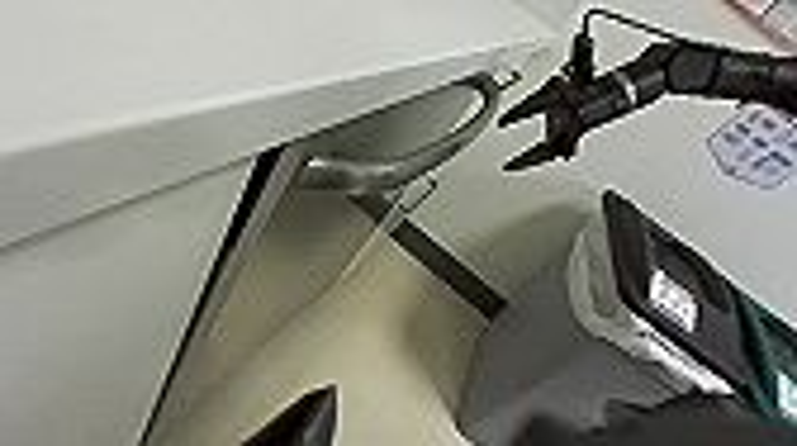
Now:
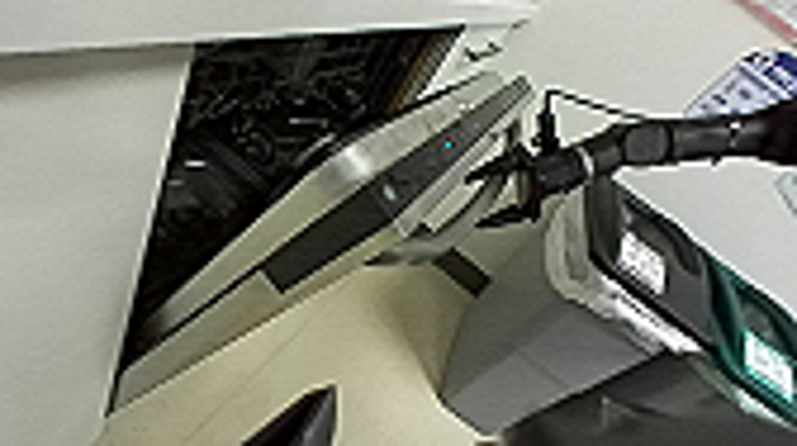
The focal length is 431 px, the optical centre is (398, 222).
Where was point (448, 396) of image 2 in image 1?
[466, 427]
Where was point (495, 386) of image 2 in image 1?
[516, 418]
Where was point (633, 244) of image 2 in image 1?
[662, 281]
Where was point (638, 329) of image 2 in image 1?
[668, 370]
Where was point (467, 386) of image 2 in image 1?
[485, 418]
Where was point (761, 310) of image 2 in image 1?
[786, 343]
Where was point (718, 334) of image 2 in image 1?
[751, 376]
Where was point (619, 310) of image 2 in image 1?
[648, 349]
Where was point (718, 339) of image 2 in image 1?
[751, 381]
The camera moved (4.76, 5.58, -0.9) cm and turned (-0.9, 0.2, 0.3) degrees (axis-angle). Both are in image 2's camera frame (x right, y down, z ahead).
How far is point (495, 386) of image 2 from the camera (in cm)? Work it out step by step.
Same point in image 1: (516, 418)
Lens distortion: small
Without the rotation = (516, 418) rotated by (0.9, -0.2, -0.3) degrees = (515, 409)
Parallax in y = 409 − 386 = 23 px
Pixels from centre = 409 − 222 = 187 px
Depth = (focal length × move down − pixels from centre × move ahead) ÷ parallax = (431 × 5.58 − 187 × (-0.9)) ÷ 23 = (2404.98 − (-168.3)) ÷ 23 = 2573.28 ÷ 23 = 111.9 cm
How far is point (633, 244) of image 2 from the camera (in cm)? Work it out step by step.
Same point in image 1: (662, 281)
Lens distortion: small
Without the rotation = (662, 281) rotated by (0.9, -0.2, -0.3) degrees = (660, 273)
Parallax in y = 273 − 244 = 29 px
Pixels from centre = 273 − 222 = 51 px
Depth = (focal length × move down − pixels from centre × move ahead) ÷ parallax = (431 × 5.58 − 51 × (-0.9)) ÷ 29 = (2404.98 − (-45.9)) ÷ 29 = 2450.88 ÷ 29 = 84.5 cm
